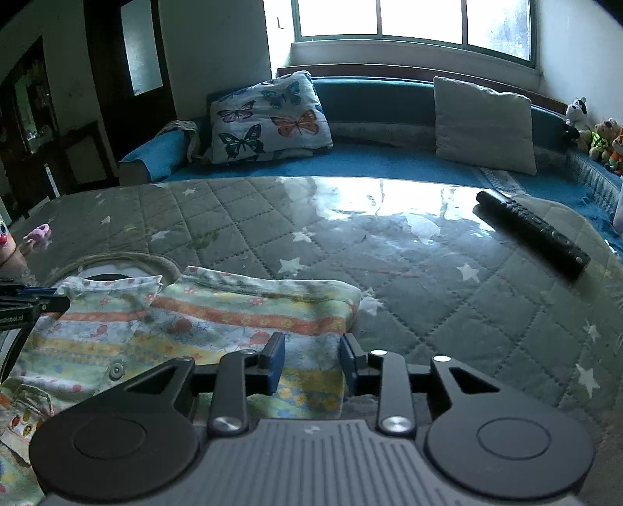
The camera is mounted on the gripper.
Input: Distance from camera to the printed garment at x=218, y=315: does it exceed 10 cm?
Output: Yes.
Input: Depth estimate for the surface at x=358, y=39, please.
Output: 169.4 cm.
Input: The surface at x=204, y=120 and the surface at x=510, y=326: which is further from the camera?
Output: The surface at x=204, y=120, it's more distant.
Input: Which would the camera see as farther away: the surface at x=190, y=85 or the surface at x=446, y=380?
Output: That's the surface at x=190, y=85.
